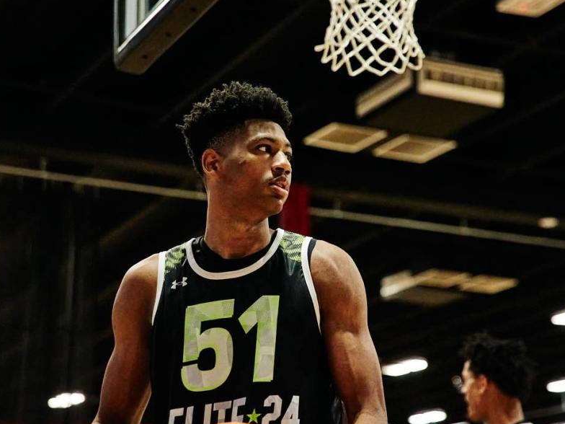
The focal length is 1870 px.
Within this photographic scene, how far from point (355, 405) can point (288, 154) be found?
0.74 m

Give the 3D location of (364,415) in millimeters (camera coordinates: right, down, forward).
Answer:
(182, 452, 4158)

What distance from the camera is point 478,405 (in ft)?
31.6

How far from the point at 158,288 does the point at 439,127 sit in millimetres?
8010

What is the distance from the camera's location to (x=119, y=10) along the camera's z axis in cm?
833

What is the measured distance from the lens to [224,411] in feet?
14.0

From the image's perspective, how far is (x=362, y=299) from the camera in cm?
444

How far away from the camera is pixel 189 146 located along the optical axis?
4917 millimetres

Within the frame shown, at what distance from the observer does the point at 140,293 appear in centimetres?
465

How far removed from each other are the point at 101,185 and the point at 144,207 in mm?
1798

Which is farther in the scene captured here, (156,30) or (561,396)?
(561,396)

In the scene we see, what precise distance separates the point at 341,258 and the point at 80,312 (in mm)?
9976

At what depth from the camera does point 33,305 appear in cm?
1411

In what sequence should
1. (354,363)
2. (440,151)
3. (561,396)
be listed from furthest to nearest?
(561,396) → (440,151) → (354,363)

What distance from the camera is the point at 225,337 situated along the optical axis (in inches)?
173

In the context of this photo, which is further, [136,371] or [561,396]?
[561,396]

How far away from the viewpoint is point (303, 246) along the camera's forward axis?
4.59 metres

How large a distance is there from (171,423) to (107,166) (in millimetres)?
10140

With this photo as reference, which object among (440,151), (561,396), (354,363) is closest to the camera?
(354,363)

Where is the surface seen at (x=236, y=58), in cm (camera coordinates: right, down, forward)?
(-31, -103, 1266)

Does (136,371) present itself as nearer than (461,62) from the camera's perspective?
Yes

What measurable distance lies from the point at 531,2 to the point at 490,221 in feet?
20.8

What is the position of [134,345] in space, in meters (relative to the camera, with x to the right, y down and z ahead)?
(-0.36, 0.33, 4.61)
